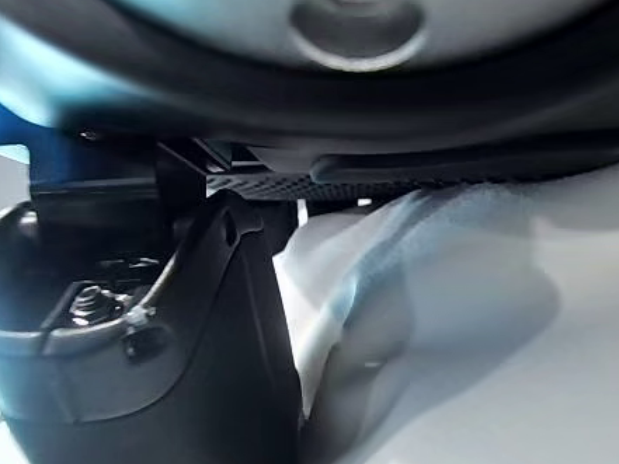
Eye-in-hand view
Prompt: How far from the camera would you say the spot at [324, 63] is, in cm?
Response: It's roughly 5.3 cm from the lens.

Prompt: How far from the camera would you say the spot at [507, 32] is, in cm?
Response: It's roughly 5.1 cm from the lens.

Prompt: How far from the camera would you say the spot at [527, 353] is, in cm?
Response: It's roughly 6.5 cm from the lens.

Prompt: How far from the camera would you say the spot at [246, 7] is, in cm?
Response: It's roughly 4.7 cm from the lens.

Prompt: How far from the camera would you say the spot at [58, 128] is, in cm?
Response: It's roughly 6.2 cm from the lens.

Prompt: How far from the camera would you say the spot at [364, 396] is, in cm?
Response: It's roughly 7.7 cm from the lens.

